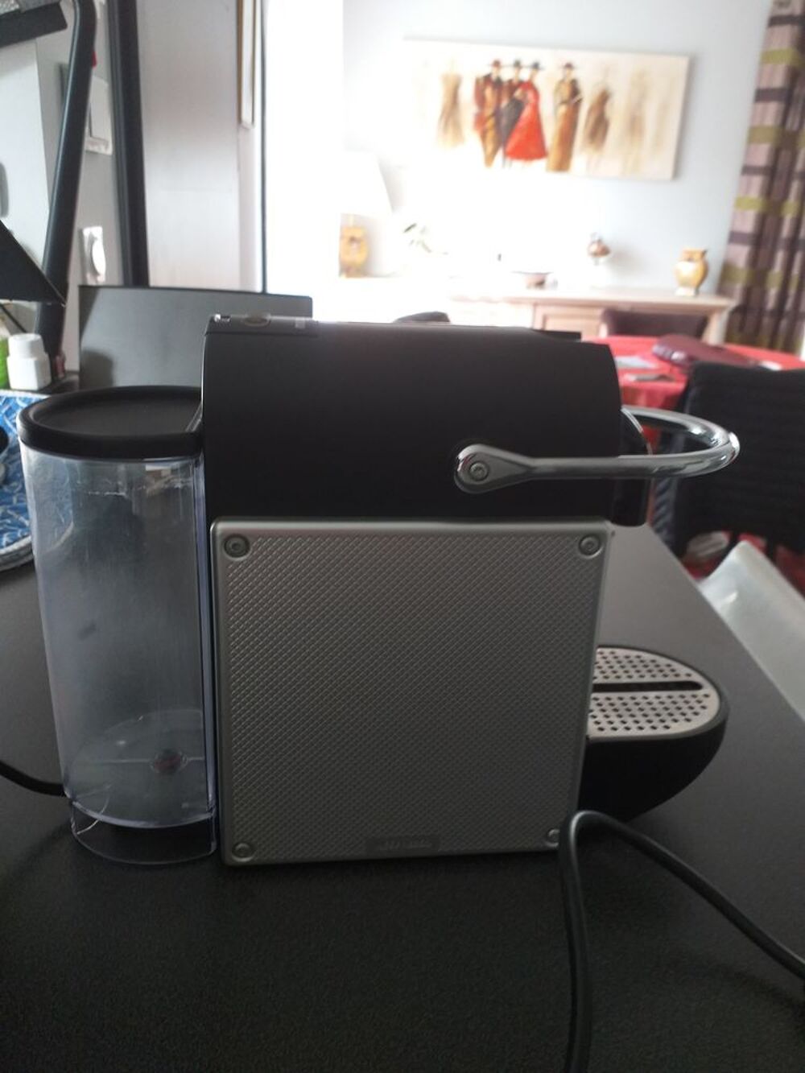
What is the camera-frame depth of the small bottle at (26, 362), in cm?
100.8
